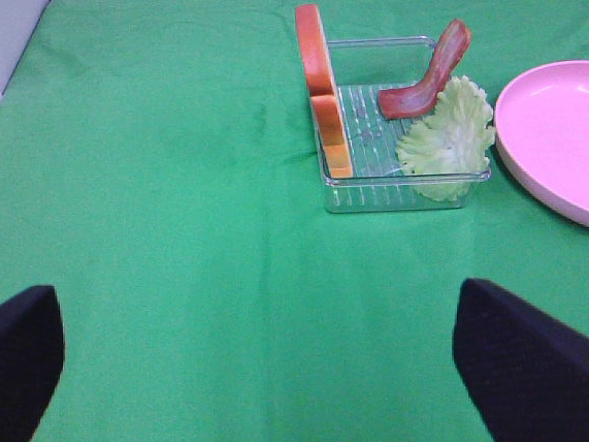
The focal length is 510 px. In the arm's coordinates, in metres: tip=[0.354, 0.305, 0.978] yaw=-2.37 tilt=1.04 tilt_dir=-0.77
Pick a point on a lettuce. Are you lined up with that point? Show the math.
Lettuce: pixel (448, 141)
Going straight down, the gripper lands: below the picture
Error right in the picture ≈ 0.172 m
Error up in the picture ≈ 0.273 m
Picture right, in the arm's axes = (cos(yaw), sin(yaw)) = (cos(-2.37), sin(-2.37)) = (-0.717, -0.697)
Picture up, in the arm's axes = (-sin(yaw), cos(yaw)) = (0.697, -0.717)
Move = error right · picture right + error up · picture up = 0.172 · (-0.717, -0.697) + 0.273 · (0.697, -0.717) = (0.067, -0.316) m
Target = tip + move = (0.354, 0.305) + (0.067, -0.316) = (0.421, -0.011) m
Distance to move = √(0.067² + (-0.316)²) = 0.323 m
Lined up (within 0.02 m)? 0.323 ≥ 0.02, so no
